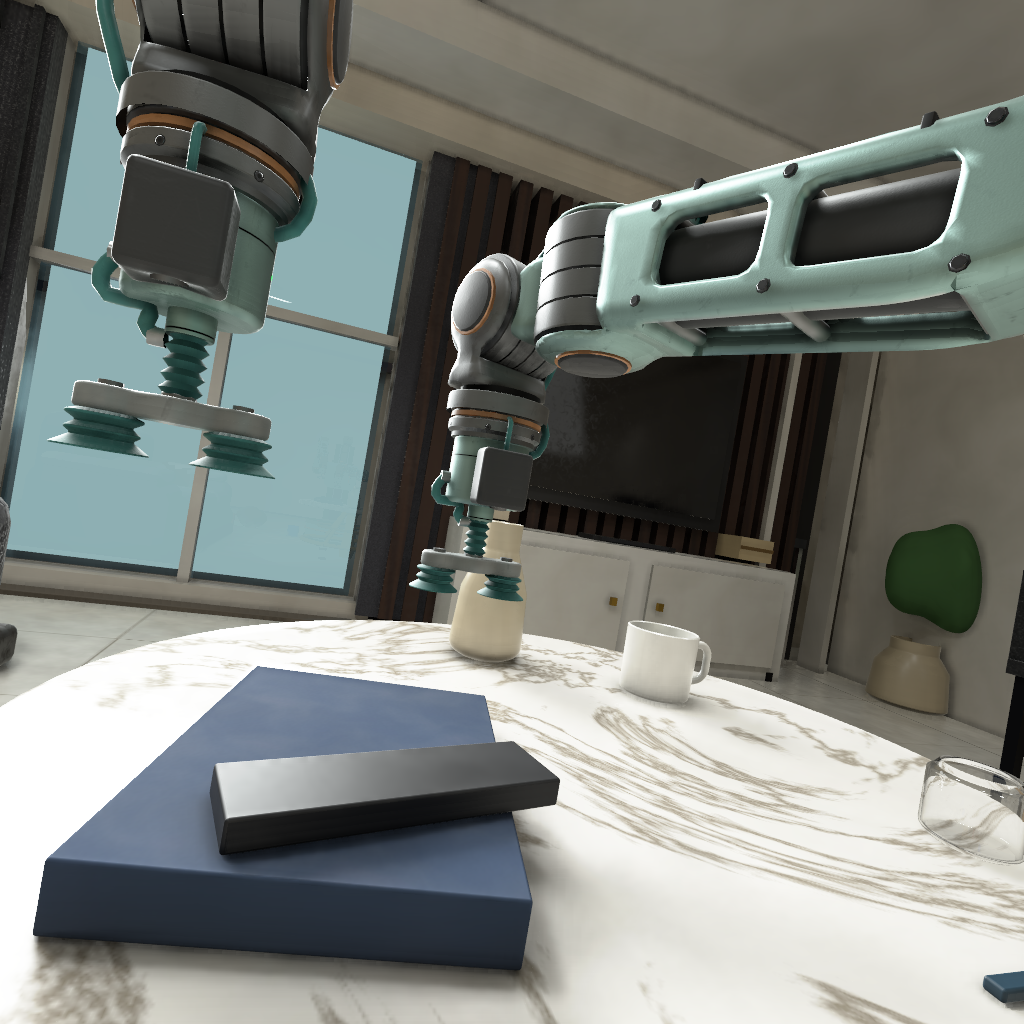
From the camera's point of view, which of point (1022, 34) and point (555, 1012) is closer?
point (555, 1012)

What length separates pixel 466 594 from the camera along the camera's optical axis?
840 mm

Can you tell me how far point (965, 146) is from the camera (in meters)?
0.19

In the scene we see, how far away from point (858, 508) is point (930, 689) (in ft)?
4.09

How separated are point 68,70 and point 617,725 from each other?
3.60 metres

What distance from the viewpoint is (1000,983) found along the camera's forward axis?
1.059ft

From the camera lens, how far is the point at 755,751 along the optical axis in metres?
0.66

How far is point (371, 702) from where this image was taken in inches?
19.97

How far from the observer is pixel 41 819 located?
334mm

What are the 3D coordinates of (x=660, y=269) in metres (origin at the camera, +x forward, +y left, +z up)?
(0.285, -0.072, 0.118)

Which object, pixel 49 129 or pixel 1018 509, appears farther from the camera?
pixel 1018 509

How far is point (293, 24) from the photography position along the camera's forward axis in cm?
21.6

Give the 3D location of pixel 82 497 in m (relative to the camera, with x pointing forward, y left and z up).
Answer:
(2.694, 1.978, 0.067)

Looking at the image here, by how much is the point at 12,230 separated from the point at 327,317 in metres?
1.28

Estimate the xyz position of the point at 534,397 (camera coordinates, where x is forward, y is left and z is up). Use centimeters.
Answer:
(38.8, -1.5, 7.6)

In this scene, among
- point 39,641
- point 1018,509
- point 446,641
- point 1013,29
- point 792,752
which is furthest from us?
point 1018,509

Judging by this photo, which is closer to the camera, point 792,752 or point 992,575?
point 792,752

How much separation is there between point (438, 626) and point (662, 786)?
56.2 cm

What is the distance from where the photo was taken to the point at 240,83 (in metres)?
0.22

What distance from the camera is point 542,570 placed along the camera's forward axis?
2.83 m

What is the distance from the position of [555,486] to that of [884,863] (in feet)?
8.86

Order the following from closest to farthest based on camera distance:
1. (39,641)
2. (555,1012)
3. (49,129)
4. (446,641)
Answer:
(555,1012) < (446,641) < (39,641) < (49,129)

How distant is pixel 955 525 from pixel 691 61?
107.64 inches
